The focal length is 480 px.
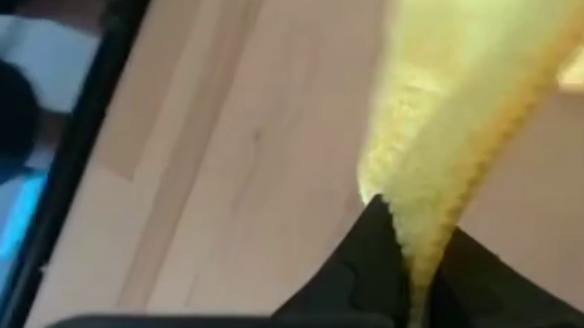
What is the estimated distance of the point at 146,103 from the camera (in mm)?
312

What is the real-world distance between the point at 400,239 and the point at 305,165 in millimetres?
165

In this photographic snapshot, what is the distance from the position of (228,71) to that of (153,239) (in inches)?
4.21

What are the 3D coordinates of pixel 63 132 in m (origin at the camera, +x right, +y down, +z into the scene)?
(-0.154, -0.022, 0.342)

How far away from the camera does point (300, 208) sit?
0.245m

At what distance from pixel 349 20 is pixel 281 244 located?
12.2 cm

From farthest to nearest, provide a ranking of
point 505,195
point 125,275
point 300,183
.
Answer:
point 125,275 → point 300,183 → point 505,195

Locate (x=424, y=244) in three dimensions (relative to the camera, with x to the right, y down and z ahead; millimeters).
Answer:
(22, 13, 79)

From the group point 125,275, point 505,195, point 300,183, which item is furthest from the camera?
point 125,275

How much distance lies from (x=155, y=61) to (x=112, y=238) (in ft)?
0.372

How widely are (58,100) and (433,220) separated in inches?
12.52

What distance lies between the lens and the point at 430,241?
0.080m

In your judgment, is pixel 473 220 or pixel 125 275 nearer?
pixel 473 220

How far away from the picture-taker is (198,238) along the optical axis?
0.899ft

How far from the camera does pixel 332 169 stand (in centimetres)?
24.0

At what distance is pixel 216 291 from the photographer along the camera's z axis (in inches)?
10.34

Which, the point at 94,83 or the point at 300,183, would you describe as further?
the point at 94,83

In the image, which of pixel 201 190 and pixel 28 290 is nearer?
pixel 201 190

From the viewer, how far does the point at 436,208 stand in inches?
3.55

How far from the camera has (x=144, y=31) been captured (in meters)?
0.325

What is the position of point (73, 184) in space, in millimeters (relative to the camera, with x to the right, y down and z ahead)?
(-144, 14, 336)

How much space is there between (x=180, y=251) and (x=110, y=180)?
2.93 inches

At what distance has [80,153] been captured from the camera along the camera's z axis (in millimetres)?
333
